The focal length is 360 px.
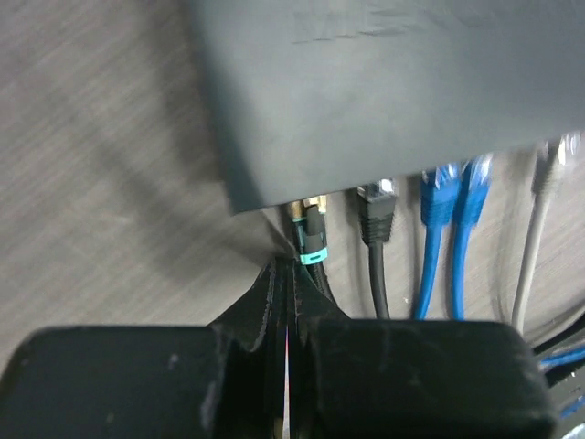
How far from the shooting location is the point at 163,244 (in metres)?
0.134

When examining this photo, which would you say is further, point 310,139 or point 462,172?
point 462,172

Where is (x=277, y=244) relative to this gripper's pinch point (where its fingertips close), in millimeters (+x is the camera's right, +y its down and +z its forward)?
(-3, -9, 1)

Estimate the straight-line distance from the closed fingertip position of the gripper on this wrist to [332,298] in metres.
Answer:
0.034

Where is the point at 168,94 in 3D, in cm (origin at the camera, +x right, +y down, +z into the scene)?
(-3.9, -4.0, 11.2)

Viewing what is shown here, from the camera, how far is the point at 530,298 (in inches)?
9.10

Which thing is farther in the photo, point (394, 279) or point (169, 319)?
point (394, 279)

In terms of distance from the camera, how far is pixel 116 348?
0.032 m

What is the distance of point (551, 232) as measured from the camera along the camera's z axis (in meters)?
0.206

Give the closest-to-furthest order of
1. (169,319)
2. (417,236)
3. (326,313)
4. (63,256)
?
(326,313)
(63,256)
(169,319)
(417,236)

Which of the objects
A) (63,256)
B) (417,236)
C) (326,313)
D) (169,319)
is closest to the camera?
(326,313)

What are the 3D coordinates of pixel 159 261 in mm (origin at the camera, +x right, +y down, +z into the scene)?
(-51, 15, 137)

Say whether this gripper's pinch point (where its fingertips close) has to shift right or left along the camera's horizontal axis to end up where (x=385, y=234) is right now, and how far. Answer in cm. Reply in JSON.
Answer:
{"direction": "right", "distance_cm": 4.2}

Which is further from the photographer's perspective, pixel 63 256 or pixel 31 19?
pixel 63 256

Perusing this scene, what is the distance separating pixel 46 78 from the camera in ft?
0.329

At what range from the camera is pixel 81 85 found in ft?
0.340

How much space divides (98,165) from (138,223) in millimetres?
24

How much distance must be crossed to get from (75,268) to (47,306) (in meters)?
0.019

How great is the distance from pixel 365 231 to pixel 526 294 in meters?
0.145

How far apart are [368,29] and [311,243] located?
75mm

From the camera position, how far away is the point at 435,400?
30 mm

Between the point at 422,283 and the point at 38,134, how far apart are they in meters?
0.175

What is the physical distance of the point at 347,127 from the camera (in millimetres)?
103

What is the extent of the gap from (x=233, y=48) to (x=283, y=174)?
35mm

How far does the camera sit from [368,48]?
97 mm

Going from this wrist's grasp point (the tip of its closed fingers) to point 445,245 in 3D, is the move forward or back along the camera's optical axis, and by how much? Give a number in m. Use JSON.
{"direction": "forward", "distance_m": 0.033}

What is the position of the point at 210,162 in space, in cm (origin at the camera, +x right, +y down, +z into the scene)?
(-2.9, -2.1, 12.6)
